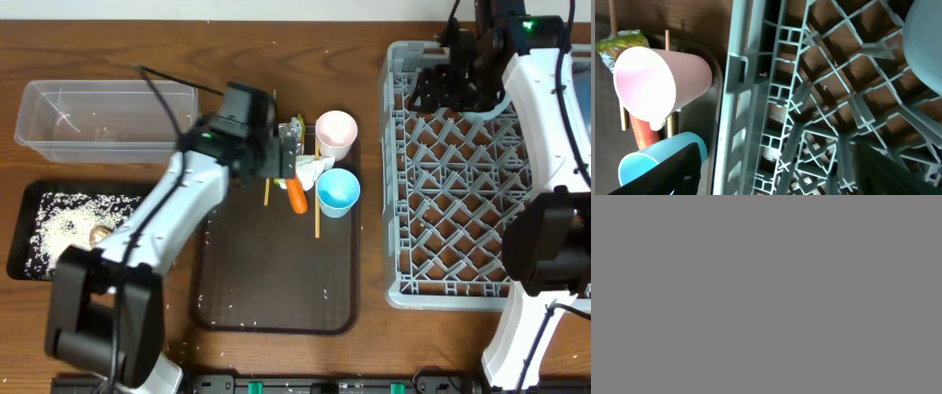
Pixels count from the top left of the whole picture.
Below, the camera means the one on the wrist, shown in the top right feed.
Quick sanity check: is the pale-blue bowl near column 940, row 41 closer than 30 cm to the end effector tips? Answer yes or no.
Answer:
yes
